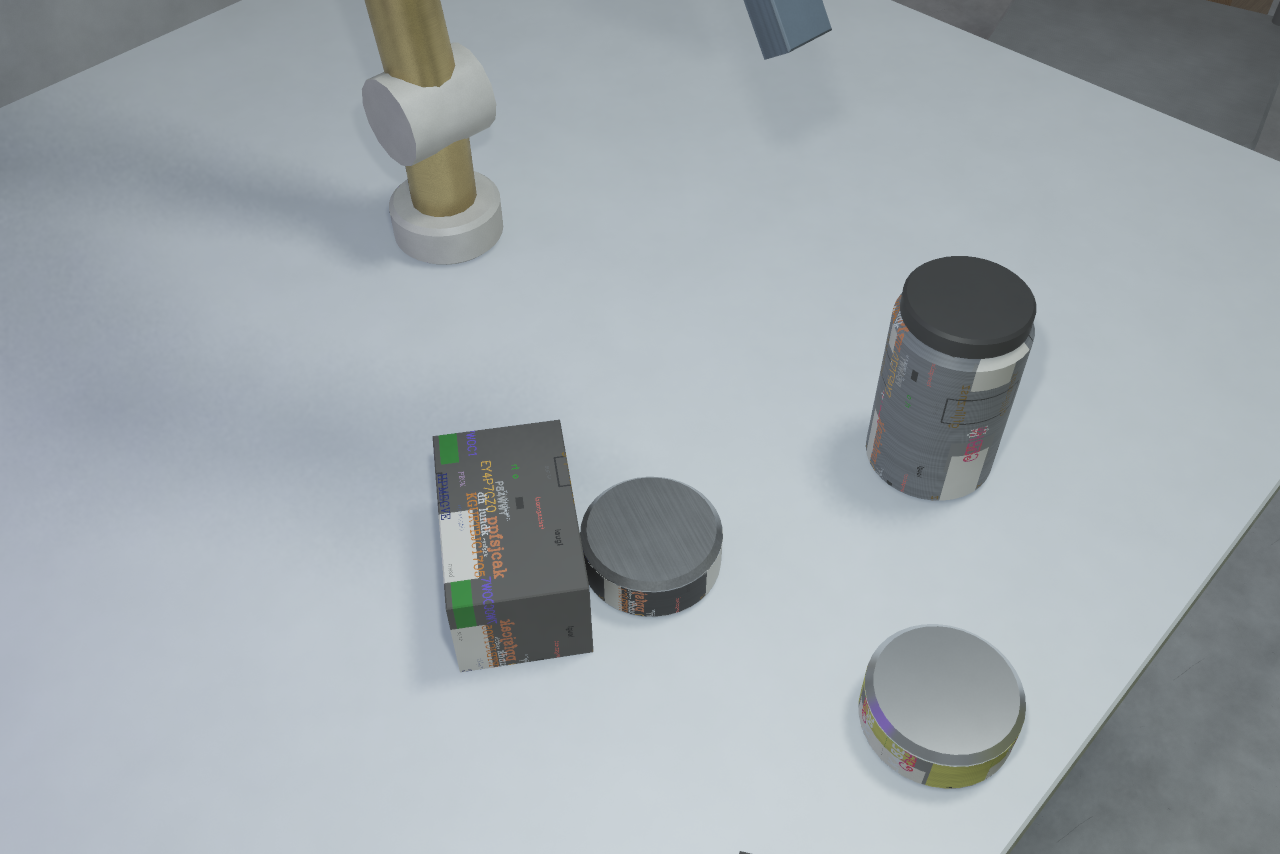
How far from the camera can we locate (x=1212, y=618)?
1754 millimetres

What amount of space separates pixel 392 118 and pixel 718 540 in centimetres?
38.0

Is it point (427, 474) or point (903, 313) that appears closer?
point (903, 313)

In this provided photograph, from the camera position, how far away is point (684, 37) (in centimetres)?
114.5

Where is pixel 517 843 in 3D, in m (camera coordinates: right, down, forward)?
(-0.063, 0.215, 0.622)

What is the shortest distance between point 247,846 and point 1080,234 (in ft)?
2.42

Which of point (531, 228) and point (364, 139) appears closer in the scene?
point (531, 228)

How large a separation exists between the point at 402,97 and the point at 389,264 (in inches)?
5.82

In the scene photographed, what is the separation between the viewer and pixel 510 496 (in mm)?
690

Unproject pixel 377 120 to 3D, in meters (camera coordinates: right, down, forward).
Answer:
(-0.188, -0.219, 0.861)

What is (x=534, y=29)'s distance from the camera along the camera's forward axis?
115.6cm

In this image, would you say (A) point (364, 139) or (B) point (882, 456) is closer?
(B) point (882, 456)

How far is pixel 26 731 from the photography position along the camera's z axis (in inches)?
26.22

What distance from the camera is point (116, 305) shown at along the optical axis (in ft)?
2.95

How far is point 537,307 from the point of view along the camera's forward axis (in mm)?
894

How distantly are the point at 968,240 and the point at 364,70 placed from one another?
0.57 metres

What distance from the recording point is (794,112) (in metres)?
1.06
